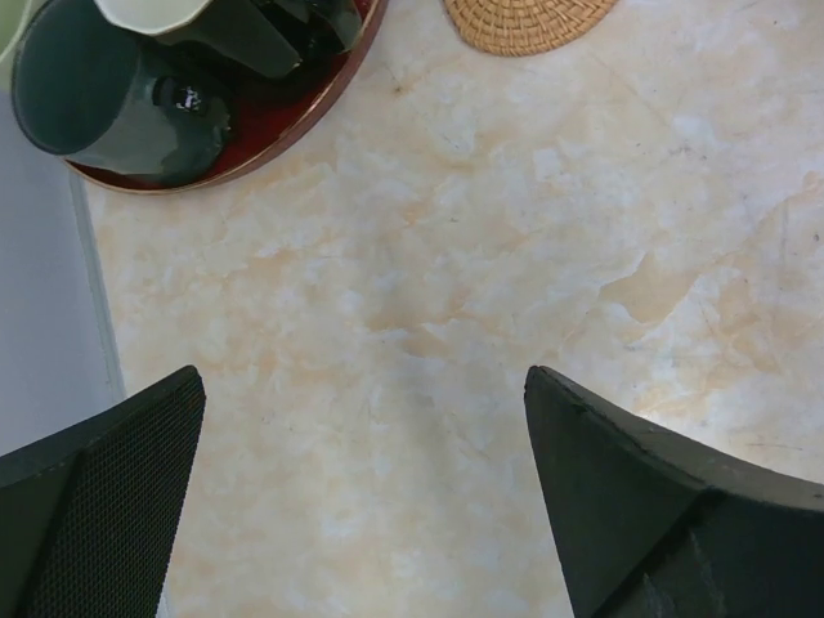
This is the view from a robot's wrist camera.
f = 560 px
Query: Which direction and how far sideways to align the fingertips with the woven rattan coaster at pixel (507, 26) in centimeters? Roughly is fine.
Result: 8 to the right
Query: How far back from the lens is the woven rattan coaster in centimeters? Roughly is fine. Just the number.
Result: 29
